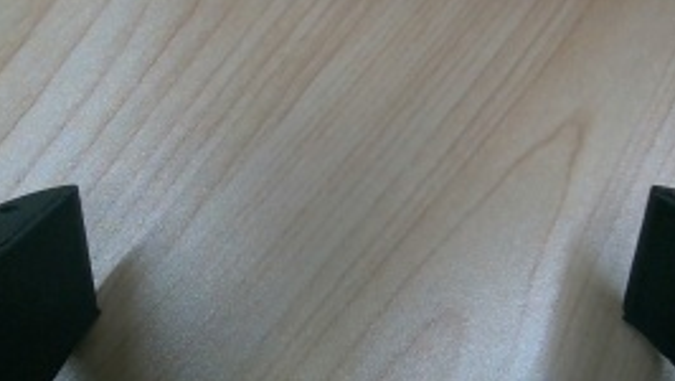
| depth at pixel (602, 308) | 9.4 cm |
| depth at pixel (211, 80) | 11.1 cm |
| depth at pixel (483, 29) | 11.9 cm |
| depth at pixel (419, 181) | 10.3 cm |
| depth at pixel (24, 13) | 11.6 cm |
